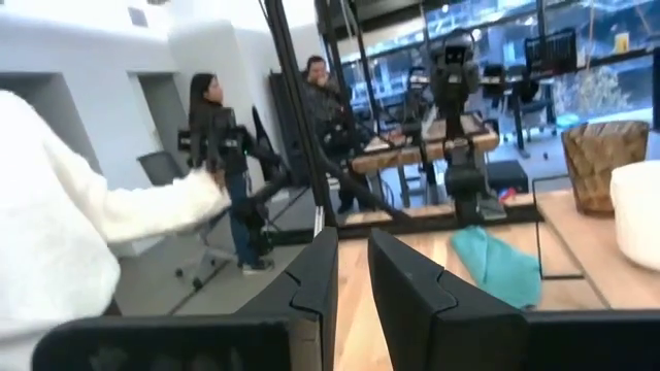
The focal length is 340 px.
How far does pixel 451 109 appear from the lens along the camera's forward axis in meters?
0.788

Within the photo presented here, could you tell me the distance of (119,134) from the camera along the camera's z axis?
12.658ft

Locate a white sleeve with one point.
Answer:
[62,227]

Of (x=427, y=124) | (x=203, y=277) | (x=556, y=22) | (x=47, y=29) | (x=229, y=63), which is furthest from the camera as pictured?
(x=229, y=63)

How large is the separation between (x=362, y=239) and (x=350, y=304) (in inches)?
11.03

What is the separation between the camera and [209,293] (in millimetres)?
2644

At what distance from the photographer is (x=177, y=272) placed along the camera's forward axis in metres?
3.188

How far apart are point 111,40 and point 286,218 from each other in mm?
3009

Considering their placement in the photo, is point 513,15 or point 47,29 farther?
point 513,15

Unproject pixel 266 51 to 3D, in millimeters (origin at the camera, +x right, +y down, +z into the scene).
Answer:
(-951, -2041, 5119)

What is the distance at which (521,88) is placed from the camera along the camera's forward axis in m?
3.894

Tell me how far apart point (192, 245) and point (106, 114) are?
176.4 centimetres

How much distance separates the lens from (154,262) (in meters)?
3.613

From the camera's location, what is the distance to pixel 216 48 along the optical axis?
4.680 meters

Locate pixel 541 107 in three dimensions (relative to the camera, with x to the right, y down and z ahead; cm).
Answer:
(255.6, -92.8, 401.1)

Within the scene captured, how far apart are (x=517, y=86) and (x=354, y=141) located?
8.797 ft

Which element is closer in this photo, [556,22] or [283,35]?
[283,35]

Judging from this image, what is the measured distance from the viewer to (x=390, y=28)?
4791 mm
